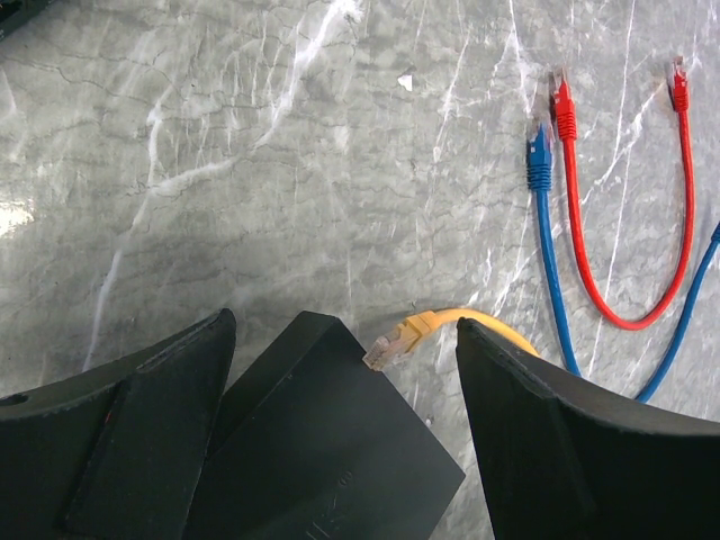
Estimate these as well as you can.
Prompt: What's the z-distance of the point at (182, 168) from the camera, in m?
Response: 0.144

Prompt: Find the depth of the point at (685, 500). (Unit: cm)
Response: 5.0

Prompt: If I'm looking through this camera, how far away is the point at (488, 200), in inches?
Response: 9.1

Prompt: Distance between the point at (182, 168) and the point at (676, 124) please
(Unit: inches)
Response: 16.2

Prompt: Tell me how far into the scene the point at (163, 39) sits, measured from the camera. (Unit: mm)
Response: 140

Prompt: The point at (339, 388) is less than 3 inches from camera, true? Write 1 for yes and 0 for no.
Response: 0

